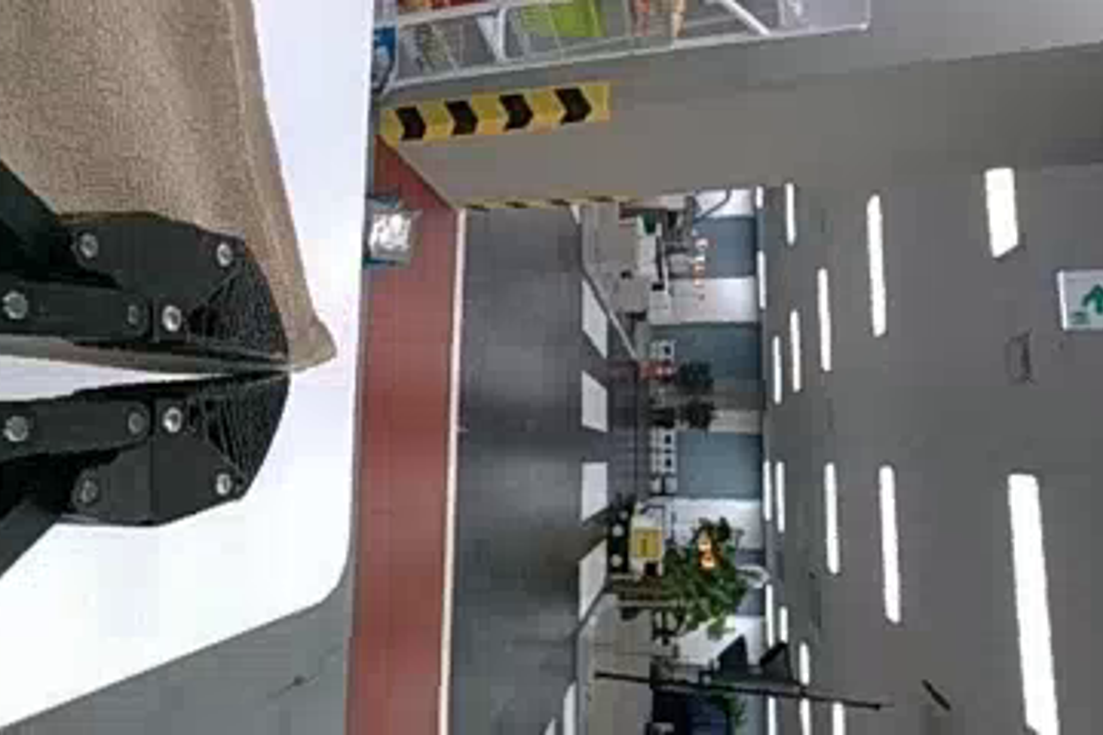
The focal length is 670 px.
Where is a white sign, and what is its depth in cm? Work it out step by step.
Location: (1070, 316)
Opposite edges: (1098, 271), (1098, 329)
Size in pixels = 329 - 271 = 58 px
Actual size ~ 22.1 cm
Depth = focal length * actual size / size in pixels = 670 * 22.1 / 58 = 255.3 cm
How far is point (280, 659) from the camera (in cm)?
171.6
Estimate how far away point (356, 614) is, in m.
2.133
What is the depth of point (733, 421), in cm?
1270.2
